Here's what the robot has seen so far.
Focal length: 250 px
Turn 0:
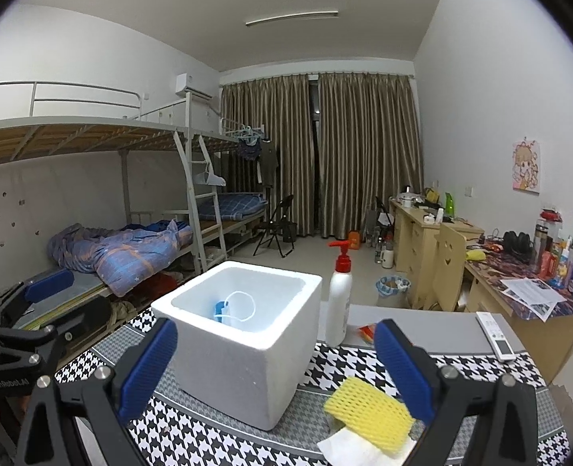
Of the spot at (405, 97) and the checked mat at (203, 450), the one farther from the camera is the spot at (405, 97).
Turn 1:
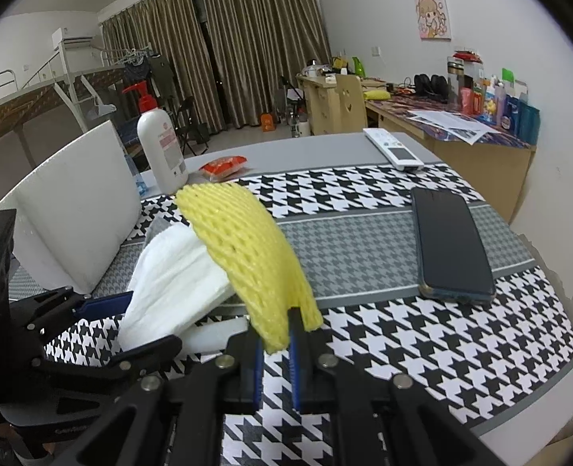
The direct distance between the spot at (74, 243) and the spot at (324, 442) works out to 0.30 meters.
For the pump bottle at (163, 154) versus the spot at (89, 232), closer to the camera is the spot at (89, 232).
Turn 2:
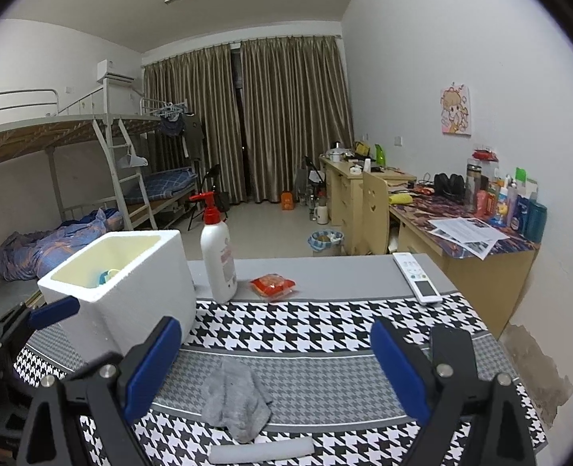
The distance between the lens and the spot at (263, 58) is 3.13 meters.
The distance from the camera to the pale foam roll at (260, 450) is 0.17 meters.
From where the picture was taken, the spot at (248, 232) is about 2.81 meters away.
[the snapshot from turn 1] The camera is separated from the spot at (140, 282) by 0.17 meters.
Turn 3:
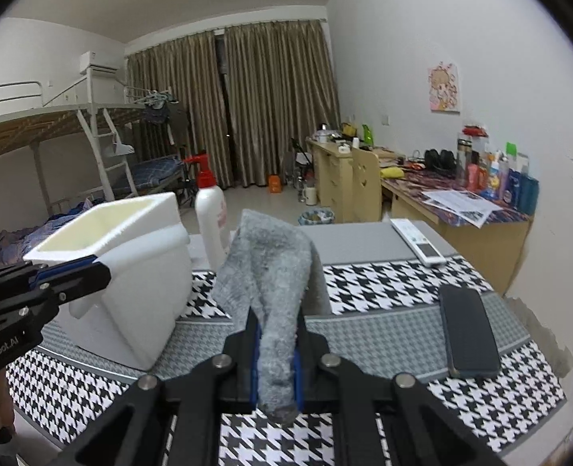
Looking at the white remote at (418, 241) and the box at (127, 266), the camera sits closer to the box.
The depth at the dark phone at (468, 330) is 0.23 meters.
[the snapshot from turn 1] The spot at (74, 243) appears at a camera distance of 0.20 meters.
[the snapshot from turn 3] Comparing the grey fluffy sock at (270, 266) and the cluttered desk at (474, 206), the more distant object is the cluttered desk.
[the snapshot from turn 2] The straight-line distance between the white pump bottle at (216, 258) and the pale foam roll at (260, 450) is 0.30 meters.
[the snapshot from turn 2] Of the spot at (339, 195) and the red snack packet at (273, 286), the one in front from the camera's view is the red snack packet at (273, 286).
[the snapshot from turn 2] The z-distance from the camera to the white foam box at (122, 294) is 0.21 meters.
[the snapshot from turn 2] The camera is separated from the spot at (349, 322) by 0.37 meters.
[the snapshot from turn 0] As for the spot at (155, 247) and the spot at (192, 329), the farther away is the spot at (155, 247).
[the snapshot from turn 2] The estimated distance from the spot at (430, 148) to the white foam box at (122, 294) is 1.85 meters.
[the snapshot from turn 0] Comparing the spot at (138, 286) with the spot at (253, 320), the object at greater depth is the spot at (138, 286).
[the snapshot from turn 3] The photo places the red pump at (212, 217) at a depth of 0.38 meters.
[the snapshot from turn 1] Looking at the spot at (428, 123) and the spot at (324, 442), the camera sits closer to the spot at (324, 442).
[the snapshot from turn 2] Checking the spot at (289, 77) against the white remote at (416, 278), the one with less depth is the white remote at (416, 278).
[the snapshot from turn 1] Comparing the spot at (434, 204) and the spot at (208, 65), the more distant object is the spot at (208, 65).
